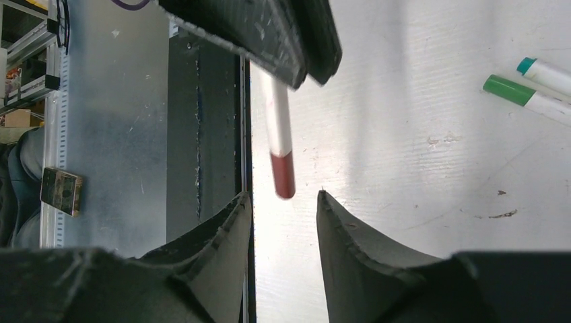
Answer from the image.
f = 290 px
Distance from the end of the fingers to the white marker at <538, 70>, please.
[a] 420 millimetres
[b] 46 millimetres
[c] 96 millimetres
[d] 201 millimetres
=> d
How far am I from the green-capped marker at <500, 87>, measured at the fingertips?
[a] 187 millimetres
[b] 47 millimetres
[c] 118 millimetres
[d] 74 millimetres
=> a
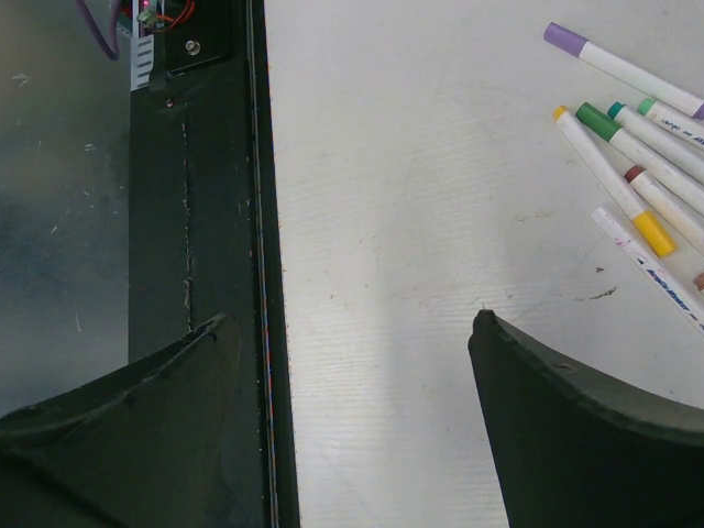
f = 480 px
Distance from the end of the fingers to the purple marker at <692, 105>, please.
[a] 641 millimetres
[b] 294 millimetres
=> b
